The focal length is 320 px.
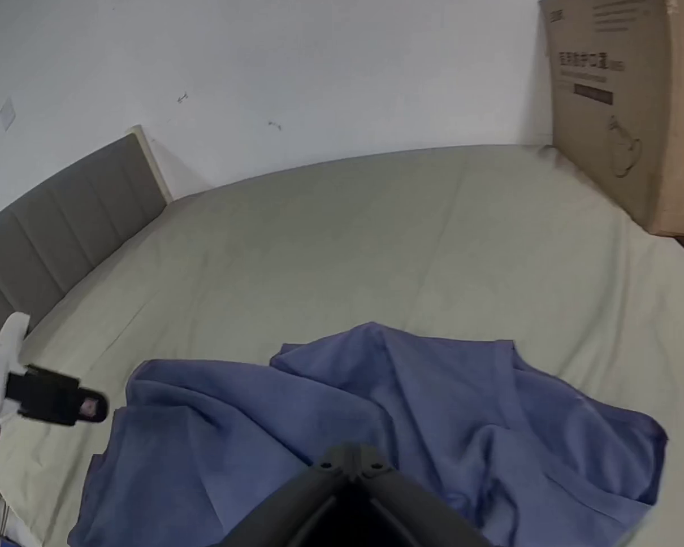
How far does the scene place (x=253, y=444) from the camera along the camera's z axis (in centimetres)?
23.7

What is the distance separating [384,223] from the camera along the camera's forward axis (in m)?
0.57

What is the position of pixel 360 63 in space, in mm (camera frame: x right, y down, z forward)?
(53, -673, 894)

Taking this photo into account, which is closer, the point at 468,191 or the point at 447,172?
the point at 468,191

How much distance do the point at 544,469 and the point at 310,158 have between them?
1.12m

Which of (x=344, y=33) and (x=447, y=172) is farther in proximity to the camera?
(x=344, y=33)

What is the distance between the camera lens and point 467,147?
916mm

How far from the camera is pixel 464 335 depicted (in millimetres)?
321

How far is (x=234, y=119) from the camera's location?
3.532ft

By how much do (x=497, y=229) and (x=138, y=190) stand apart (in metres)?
1.27

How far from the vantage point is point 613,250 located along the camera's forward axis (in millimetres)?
378

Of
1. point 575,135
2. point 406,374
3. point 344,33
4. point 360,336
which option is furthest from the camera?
point 344,33

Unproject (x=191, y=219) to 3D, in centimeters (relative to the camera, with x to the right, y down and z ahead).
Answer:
(-46.1, -17.5, 92.3)

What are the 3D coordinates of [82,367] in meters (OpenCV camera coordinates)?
(-0.464, 0.151, 0.434)

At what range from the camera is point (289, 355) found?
1.041 feet

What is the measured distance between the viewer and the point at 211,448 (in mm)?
245

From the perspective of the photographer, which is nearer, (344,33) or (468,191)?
(468,191)

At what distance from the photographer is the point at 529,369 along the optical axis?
0.26 meters

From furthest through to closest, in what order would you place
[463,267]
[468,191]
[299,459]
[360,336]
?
1. [468,191]
2. [463,267]
3. [360,336]
4. [299,459]

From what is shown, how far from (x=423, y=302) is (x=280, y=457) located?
0.24 metres

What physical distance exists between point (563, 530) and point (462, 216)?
0.49m

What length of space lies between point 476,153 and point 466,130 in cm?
14.3

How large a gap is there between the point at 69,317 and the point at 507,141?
137.5 cm
